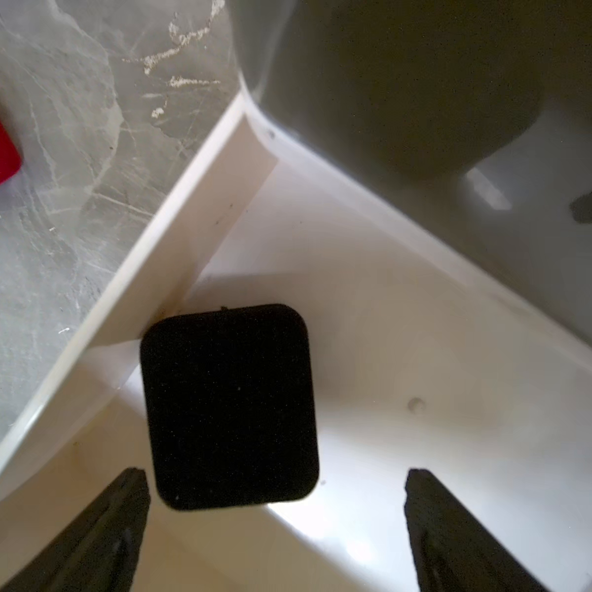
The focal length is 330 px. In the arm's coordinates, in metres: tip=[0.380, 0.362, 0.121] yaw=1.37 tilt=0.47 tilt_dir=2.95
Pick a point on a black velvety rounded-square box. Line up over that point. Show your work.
Black velvety rounded-square box: at (226, 362)
Spot straight below the gripper: (271, 467)
Gap right in the picture ≈ -0.015 m
Gap up in the picture ≈ 0.032 m
Picture right, in the arm's axes = (cos(yaw), sin(yaw)) = (cos(1.37), sin(1.37)) = (0.199, 0.980)
Picture up, in the arm's axes = (-sin(yaw), cos(yaw)) = (-0.980, 0.199)
Move = gap right × picture right + gap up × picture up = -0.015 × (0.199, 0.980) + 0.032 × (-0.980, 0.199) = (-0.034, -0.008) m
Goal = tip + move = (0.380, 0.362) + (-0.034, -0.008) = (0.346, 0.354) m
Distance to move = √((-0.034)² + (-0.008)²) = 0.035 m
Lined up to begin with (within 0.02 m)? 0.035 ≥ 0.02, so no
